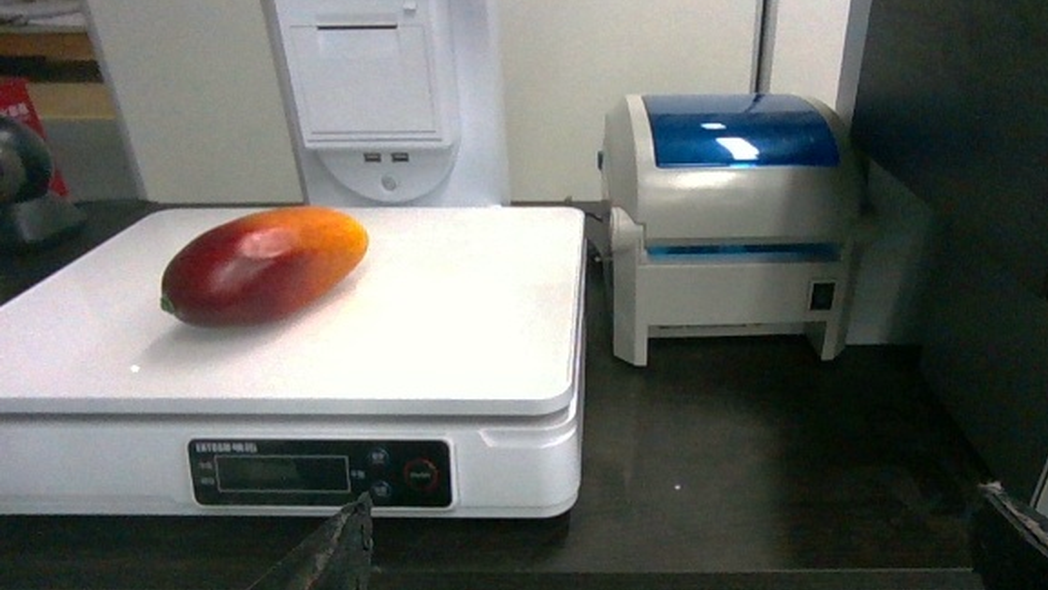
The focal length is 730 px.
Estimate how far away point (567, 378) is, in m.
0.374
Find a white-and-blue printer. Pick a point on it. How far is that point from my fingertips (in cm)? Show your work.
Where the fingertips would meet: at (659, 521), depth ≈ 10.1 cm
White-and-blue printer: at (731, 224), depth ≈ 49.1 cm
Ahead = object depth - fingertip depth = 49.1 - 10.1 = 39.0 cm
Right of the fingertips ≈ 8.3 cm
Down from the fingertips ≈ -11.1 cm
Straight-line distance = √(ahead² + right² + down²) = √(39.0² + 8.3² + (-11.1)²) = 41.4 cm
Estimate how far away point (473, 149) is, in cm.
65.0
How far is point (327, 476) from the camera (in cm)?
36.5
